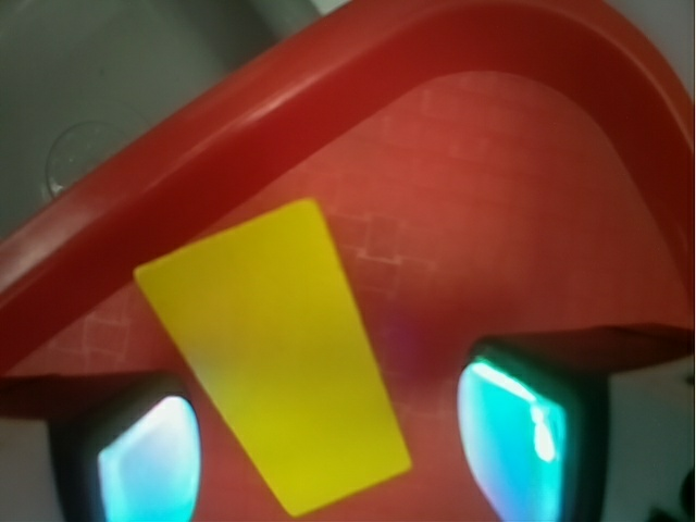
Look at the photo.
- What's the distance from my viewpoint to the wedge at 278,355?
a) 133mm b) 284mm c) 62mm d) 606mm
- c
- Quick sanity check: point 47,302 more than 130mm out from the camera?
a) No b) Yes
- a
- Is point 521,33 less than 60mm from the camera?
a) Yes b) No
- b
- Report the depth value at point 128,170.
a) 242mm b) 103mm c) 158mm d) 67mm
- d
- How far is point 47,302 located from point 624,83?
a) 140mm b) 76mm
- a
- What's the camera's distance to point 345,59?
a) 71mm b) 118mm
- a
- If I drew a straight line from point 128,170 to the wedge at 278,355, how long would it be?
a) 45mm b) 27mm c) 78mm
- a
- How far off is point 647,245 from whoever took this picture?
a) 21mm b) 43mm c) 11mm d) 87mm
- d
